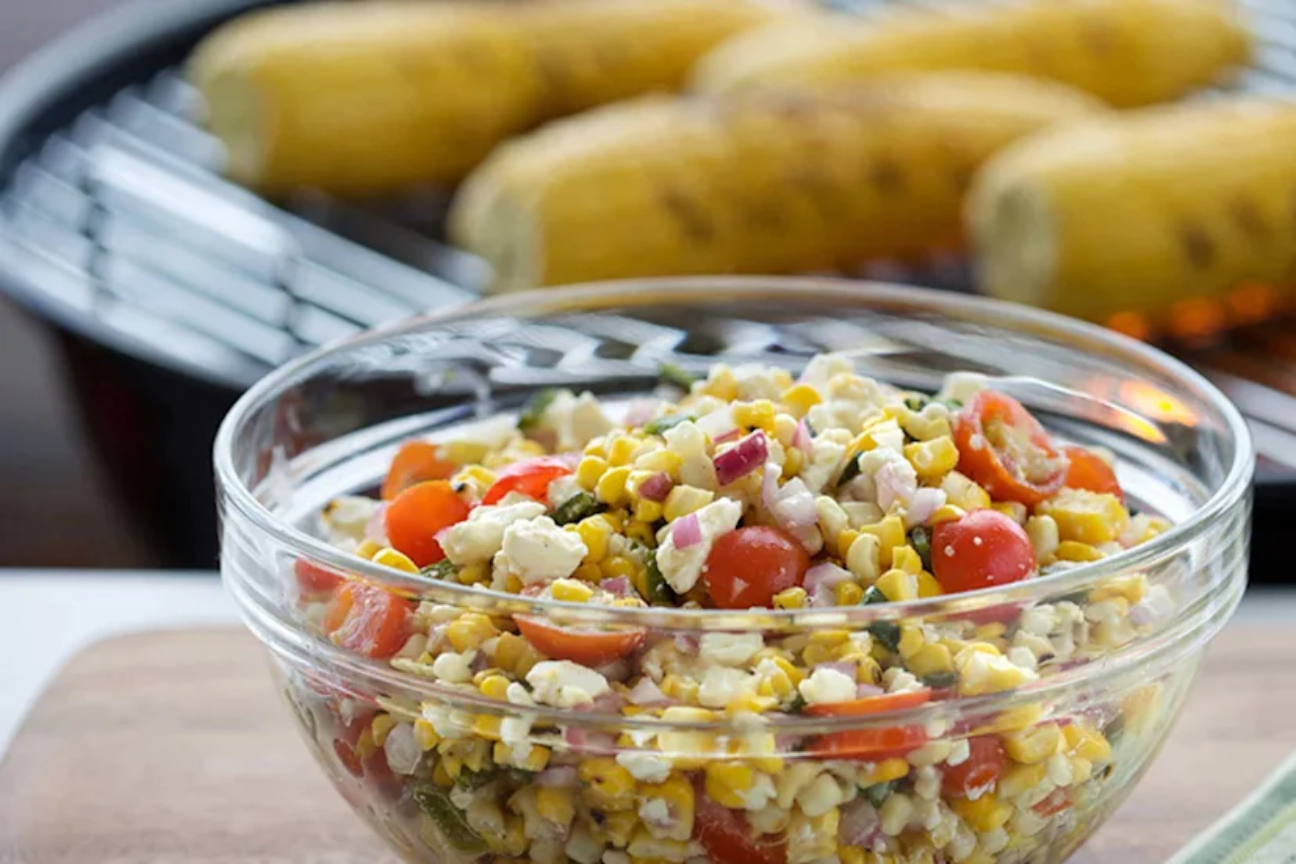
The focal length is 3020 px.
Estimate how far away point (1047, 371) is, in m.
0.82
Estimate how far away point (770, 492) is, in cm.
69.9
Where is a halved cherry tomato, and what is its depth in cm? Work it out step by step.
Location: (579, 642)
Edges: (522, 633), (637, 647)
Apparent size = sqrt((637 - 522)^2 + (647 - 633)^2) = 116 px
True size: about 2.5 cm
Distance = focal length * true size / apparent size = 3020 * 2.5 / 116 = 65.1 cm
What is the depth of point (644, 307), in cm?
84.9
